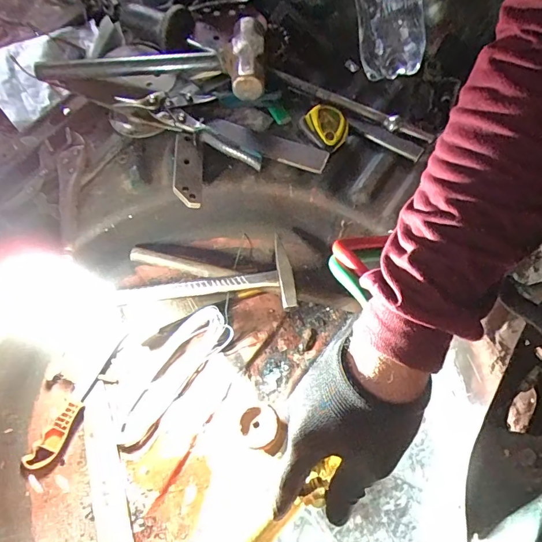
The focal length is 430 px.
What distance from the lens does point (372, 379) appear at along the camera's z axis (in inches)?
11.52

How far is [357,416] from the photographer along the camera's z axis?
0.295 m

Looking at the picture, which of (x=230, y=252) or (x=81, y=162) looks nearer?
(x=81, y=162)

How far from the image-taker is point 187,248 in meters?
0.716

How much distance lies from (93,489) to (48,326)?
0.740 feet

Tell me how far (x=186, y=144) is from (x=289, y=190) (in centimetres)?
16.0

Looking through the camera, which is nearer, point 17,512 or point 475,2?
point 17,512

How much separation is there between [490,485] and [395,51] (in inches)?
23.74

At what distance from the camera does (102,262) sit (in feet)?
2.155

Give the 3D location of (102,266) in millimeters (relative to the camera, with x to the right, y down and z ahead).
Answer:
(-258, -8, 662)

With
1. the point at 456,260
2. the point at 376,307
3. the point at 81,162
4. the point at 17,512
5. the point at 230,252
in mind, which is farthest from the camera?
the point at 230,252

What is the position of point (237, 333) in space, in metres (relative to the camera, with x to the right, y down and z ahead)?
(-0.052, 0.095, 0.661)

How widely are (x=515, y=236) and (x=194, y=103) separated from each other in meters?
0.506

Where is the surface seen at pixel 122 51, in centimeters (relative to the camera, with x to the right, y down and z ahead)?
(-22.7, -33.6, 66.2)

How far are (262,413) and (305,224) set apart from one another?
11.58 inches

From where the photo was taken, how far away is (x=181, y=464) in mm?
579

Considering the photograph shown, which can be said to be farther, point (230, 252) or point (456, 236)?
point (230, 252)

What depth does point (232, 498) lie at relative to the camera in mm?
563

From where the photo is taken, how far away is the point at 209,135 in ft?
2.012

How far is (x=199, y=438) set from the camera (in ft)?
1.904

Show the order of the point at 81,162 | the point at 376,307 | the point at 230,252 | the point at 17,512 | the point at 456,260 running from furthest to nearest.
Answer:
the point at 230,252 > the point at 81,162 > the point at 17,512 > the point at 376,307 > the point at 456,260

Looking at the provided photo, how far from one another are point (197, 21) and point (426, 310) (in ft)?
2.142

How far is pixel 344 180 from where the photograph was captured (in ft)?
2.046
